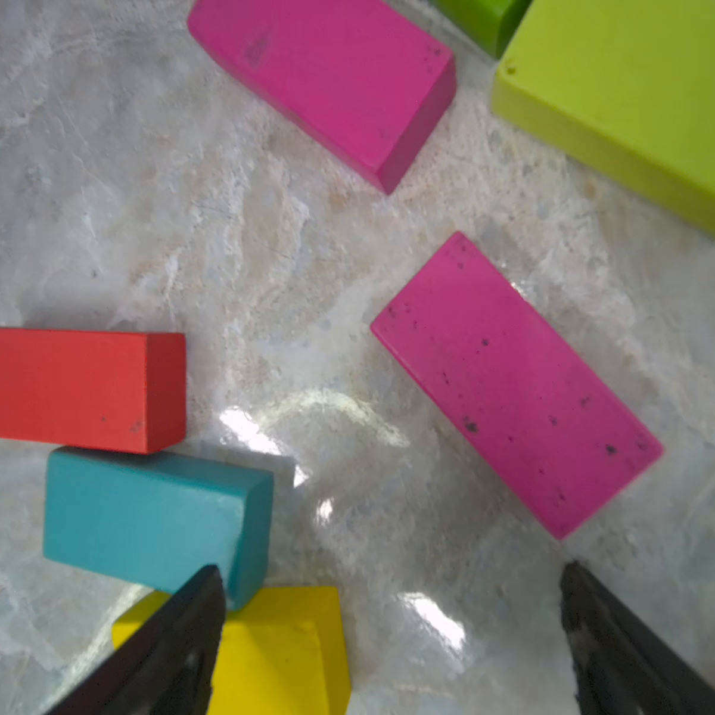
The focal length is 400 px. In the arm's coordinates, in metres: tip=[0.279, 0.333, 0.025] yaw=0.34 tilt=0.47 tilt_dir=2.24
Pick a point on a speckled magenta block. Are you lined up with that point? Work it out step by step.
Speckled magenta block: pixel (564, 443)
Spot straight below the gripper: (409, 557)
Gap right in the picture ≈ 0.035 m
Gap up in the picture ≈ 0.034 m
Picture right, in the arm's axes = (cos(yaw), sin(yaw)) = (cos(0.34), sin(0.34)) = (0.943, 0.333)
Picture up, in the arm's axes = (-sin(yaw), cos(yaw)) = (-0.333, 0.943)
Move = gap right · picture right + gap up · picture up = 0.035 · (0.943, 0.333) + 0.034 · (-0.333, 0.943) = (0.022, 0.044) m
Goal = tip + move = (0.279, 0.333) + (0.022, 0.044) = (0.301, 0.377) m
Length of the move = √(0.022² + 0.044²) = 0.049 m
Lined up (within 0.02 m)? 0.049 ≥ 0.02, so no
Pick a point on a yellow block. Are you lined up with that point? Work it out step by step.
Yellow block: pixel (282, 661)
Spot straight below the gripper: (409, 557)
Gap right in the picture ≈ -0.030 m
Gap up in the picture ≈ -0.020 m
Picture right, in the arm's axes = (cos(yaw), sin(yaw)) = (cos(0.34), sin(0.34)) = (0.943, 0.333)
Picture up, in the arm's axes = (-sin(yaw), cos(yaw)) = (-0.333, 0.943)
Move = gap right · picture right + gap up · picture up = -0.030 · (0.943, 0.333) + (-0.020) · (-0.333, 0.943) = (-0.022, -0.029) m
Goal = tip + move = (0.279, 0.333) + (-0.022, -0.029) = (0.257, 0.304) m
Length of the move = √((-0.022)² + (-0.029)²) = 0.036 m
Lined up (within 0.02 m)? 0.036 ≥ 0.02, so no
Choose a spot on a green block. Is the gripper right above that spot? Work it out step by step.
Green block: pixel (493, 31)
Spot straight below the gripper: (409, 557)
Gap right in the picture ≈ 0.020 m
Gap up in the picture ≈ 0.118 m
Picture right, in the arm's axes = (cos(yaw), sin(yaw)) = (cos(0.34), sin(0.34)) = (0.943, 0.333)
Picture up, in the arm's axes = (-sin(yaw), cos(yaw)) = (-0.333, 0.943)
Move = gap right · picture right + gap up · picture up = 0.020 · (0.943, 0.333) + 0.118 · (-0.333, 0.943) = (-0.020, 0.118) m
Goal = tip + move = (0.279, 0.333) + (-0.020, 0.118) = (0.259, 0.451) m
Length of the move = √((-0.020)² + 0.118²) = 0.120 m
Lined up (within 0.02 m)? 0.120 ≥ 0.02, so no
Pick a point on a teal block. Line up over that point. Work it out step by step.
Teal block: pixel (147, 517)
Spot straight below the gripper: (409, 557)
Gap right in the picture ≈ -0.068 m
Gap up in the picture ≈ 0.011 m
Picture right, in the arm's axes = (cos(yaw), sin(yaw)) = (cos(0.34), sin(0.34)) = (0.943, 0.333)
Picture up, in the arm's axes = (-sin(yaw), cos(yaw)) = (-0.333, 0.943)
Move = gap right · picture right + gap up · picture up = -0.068 · (0.943, 0.333) + 0.011 · (-0.333, 0.943) = (-0.068, -0.012) m
Goal = tip + move = (0.279, 0.333) + (-0.068, -0.012) = (0.211, 0.321) m
Length of the move = √((-0.068)² + (-0.012)²) = 0.069 m
Lined up already (within 0.02 m)? 0.069 ≥ 0.02, so no
